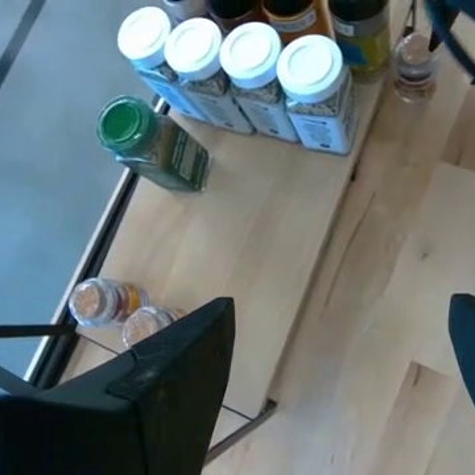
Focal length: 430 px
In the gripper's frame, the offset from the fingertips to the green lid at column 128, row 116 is 134 mm left, 35 mm up and 221 mm forward.
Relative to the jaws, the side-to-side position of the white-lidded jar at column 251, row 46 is 44 mm left.
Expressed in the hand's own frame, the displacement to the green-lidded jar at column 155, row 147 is 119 mm left, 13 mm up and 227 mm forward.
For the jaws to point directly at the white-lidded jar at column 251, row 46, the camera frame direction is up.
